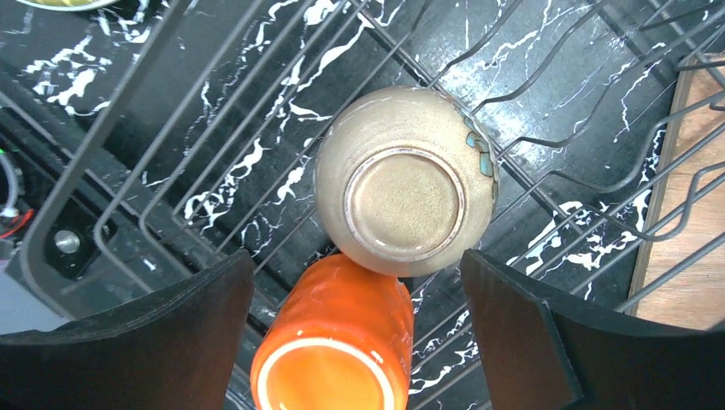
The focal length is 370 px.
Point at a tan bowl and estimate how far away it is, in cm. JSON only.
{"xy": [406, 172], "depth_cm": 17.5}
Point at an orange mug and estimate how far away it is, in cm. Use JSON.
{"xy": [331, 363], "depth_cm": 18.1}
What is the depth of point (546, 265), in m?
0.266
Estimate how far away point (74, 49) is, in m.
0.267
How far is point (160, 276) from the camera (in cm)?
31.2
